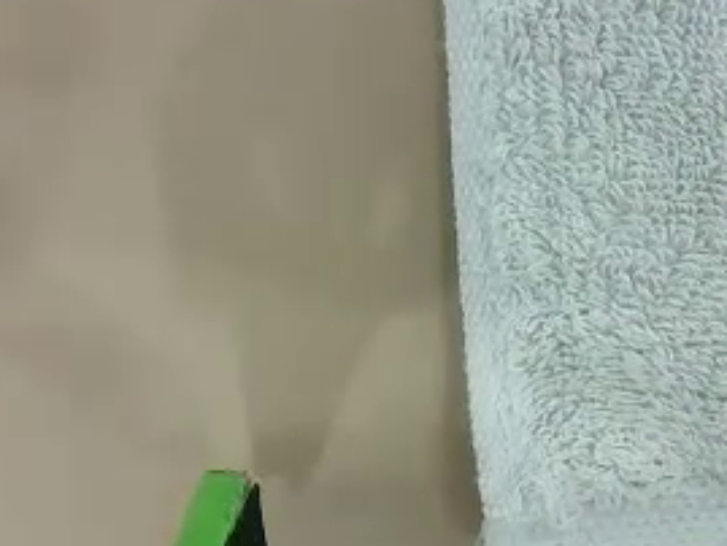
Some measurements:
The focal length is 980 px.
Say the depth of point (531, 306). Use a full sentence. -> The distance from the camera to point (531, 306) is 5.4 inches.
Has point (244, 374) got more than 3 inches of space between it and the camera? -> Yep.
Please determine whether point (60, 33) is closer to the camera than point (520, 539). -> Yep.
How far off is point (720, 163) from whoever took this picture? Use a full sentence. -> The camera sees point (720, 163) at a depth of 4.9 inches.
how far away is point (106, 347) from the camera in this shot
Use a full sentence. -> Point (106, 347) sits 6.0 inches from the camera.
